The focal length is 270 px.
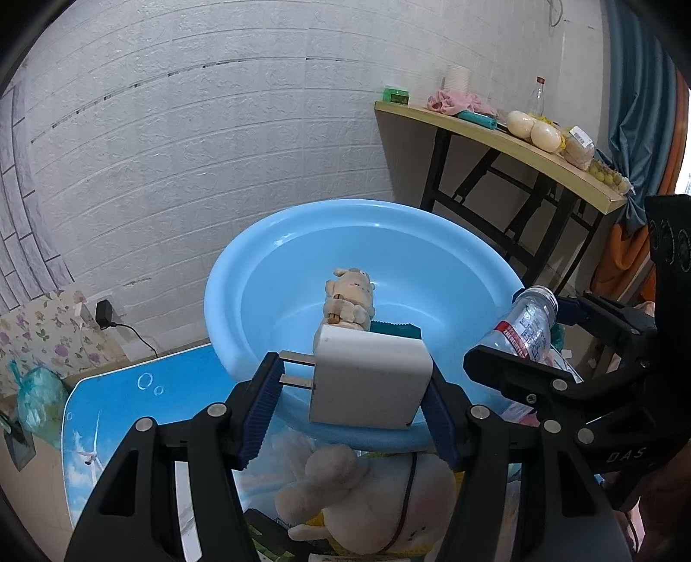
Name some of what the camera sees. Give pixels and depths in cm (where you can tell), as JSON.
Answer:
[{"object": "blue printed table", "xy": [129, 407]}, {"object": "light-blue basin", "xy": [302, 260], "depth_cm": 27.1}, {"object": "cream plush toy", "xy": [367, 502], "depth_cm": 10.1}, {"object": "white brick-pattern wall", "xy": [194, 151], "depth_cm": 44.8}, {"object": "white charger", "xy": [372, 381], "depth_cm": 9.3}, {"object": "wooden side table", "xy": [497, 138], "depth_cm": 33.6}]

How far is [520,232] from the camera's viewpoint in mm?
517

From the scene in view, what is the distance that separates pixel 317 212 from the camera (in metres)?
0.27

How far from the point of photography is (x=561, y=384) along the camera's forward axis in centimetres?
7.6

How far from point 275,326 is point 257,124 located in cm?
48.2

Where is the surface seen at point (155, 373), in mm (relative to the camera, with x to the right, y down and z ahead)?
(-194, 85, 207)

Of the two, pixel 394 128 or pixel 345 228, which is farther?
pixel 394 128

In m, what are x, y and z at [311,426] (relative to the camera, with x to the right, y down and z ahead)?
(-0.016, 0.060, 0.104)

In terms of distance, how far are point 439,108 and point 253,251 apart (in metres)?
0.60

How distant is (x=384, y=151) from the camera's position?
68.1 centimetres

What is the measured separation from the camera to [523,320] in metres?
0.12

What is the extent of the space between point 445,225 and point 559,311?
156mm

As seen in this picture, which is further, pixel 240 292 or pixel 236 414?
pixel 240 292

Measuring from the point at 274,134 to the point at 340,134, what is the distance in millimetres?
172

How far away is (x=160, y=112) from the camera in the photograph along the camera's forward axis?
0.35m

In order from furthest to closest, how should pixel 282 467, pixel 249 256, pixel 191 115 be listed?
1. pixel 191 115
2. pixel 249 256
3. pixel 282 467

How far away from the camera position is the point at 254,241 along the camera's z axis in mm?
226

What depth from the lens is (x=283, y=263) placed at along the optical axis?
0.835 feet
